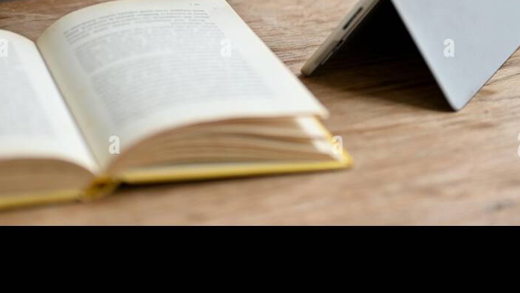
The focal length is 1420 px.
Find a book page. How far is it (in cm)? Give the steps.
Location: (164, 69)
Edge pixels: (47, 62), (318, 101)
Span in the image = sqrt((318 - 47)^2 + (101 - 62)^2) = 274 px
Actual span: about 14.3 cm
Distance from the camera = focal length * actual span / span in the image = 1420 * 14.3 / 274 = 74.1 cm
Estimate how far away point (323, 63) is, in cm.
83.2
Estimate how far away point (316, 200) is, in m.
0.70
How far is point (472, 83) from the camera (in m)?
0.81
